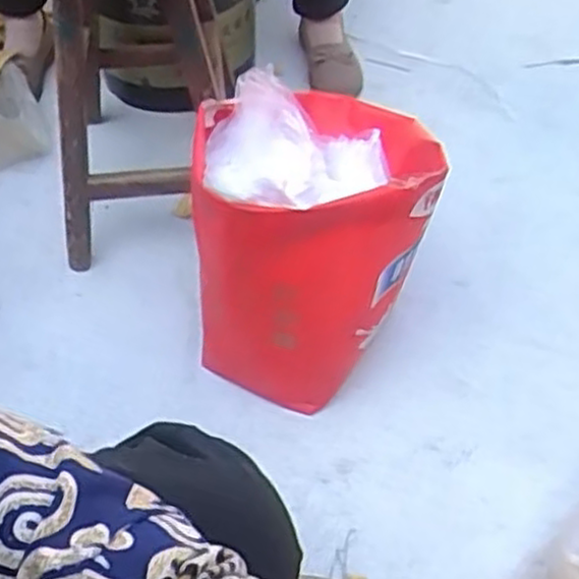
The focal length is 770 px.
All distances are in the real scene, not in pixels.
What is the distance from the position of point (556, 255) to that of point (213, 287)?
20.28 inches

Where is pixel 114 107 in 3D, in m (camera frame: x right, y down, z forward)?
(-0.289, -0.300, 1.261)

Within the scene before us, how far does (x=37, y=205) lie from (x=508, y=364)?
0.684 metres

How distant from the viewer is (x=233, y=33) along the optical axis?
119.8 cm

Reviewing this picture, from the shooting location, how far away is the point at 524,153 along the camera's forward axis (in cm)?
121.4

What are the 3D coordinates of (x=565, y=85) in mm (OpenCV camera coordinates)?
(467, -345, 1339)

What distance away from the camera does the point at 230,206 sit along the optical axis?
2.305ft

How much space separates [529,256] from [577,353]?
15.7 centimetres

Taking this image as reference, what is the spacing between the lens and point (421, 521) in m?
0.818

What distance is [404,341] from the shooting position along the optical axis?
943 mm

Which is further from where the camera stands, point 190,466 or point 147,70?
point 147,70

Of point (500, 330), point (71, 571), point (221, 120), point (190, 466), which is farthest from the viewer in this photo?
point (500, 330)

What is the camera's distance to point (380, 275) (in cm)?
75.8

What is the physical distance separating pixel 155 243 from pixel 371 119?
33.9cm

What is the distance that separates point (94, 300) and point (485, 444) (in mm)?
519

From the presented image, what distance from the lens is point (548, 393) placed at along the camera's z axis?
3.004 feet

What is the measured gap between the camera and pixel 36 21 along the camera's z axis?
3.955 feet

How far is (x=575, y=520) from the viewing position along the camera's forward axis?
76.4 cm

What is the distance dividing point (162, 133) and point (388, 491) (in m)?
0.704

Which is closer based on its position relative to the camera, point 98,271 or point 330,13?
point 98,271

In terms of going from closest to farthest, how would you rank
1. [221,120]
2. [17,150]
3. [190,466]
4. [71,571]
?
[71,571] < [190,466] < [221,120] < [17,150]

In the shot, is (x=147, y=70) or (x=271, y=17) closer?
(x=147, y=70)

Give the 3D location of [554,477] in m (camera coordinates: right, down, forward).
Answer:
(0.283, 0.202, 0.837)
